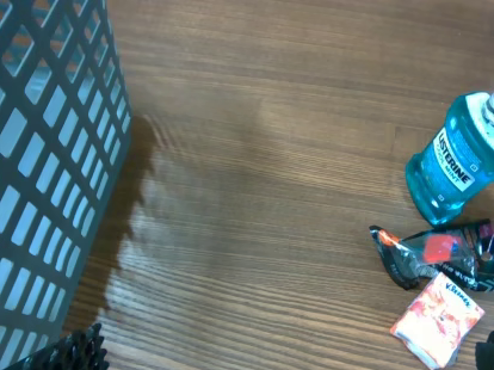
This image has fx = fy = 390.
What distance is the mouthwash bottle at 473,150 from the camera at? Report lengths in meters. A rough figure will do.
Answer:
0.32
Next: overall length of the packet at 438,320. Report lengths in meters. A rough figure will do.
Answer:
0.07
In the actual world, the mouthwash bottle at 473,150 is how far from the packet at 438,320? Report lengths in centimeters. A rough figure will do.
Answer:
15
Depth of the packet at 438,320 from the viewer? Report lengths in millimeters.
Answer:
345
